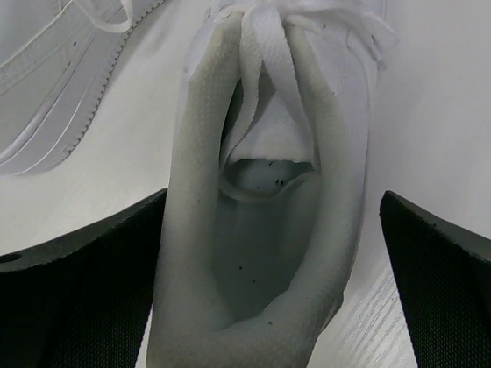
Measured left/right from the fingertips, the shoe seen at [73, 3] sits 10.1 cm left.
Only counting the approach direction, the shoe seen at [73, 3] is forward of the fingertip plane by 8.5 cm.
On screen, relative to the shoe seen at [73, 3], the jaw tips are lower.
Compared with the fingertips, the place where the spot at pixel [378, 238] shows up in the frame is lower.
